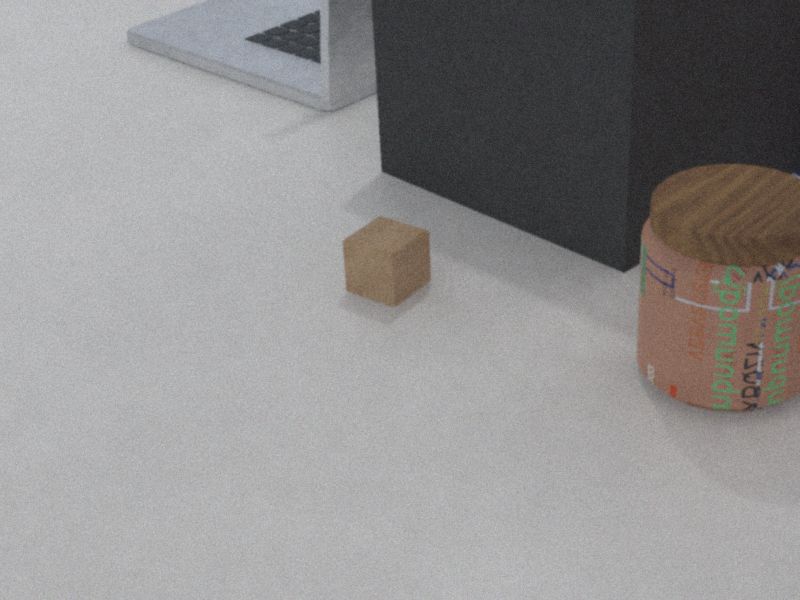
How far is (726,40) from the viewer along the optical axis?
2.586 feet

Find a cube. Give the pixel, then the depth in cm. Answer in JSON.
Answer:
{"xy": [387, 261], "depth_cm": 76.3}

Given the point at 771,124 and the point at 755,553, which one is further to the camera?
the point at 771,124

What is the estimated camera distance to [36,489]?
65.3cm

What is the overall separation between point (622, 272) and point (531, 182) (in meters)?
0.076

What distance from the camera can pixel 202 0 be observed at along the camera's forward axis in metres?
1.239

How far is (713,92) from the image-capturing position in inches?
31.39

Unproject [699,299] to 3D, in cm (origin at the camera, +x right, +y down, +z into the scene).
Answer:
(13.7, 0.0, 64.8)

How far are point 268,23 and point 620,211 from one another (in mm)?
464

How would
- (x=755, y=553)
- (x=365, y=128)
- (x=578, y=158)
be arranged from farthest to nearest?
(x=365, y=128) > (x=578, y=158) > (x=755, y=553)

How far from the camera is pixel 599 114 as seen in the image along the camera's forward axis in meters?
0.764

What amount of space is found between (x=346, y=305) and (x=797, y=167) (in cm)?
31.5

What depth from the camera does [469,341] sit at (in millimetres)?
745

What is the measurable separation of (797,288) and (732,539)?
122 millimetres

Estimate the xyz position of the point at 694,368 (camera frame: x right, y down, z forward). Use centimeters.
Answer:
(13.9, 3.2, 66.8)

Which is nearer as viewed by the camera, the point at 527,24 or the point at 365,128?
the point at 527,24

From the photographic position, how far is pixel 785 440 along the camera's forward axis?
65.9cm

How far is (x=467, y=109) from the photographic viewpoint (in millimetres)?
840
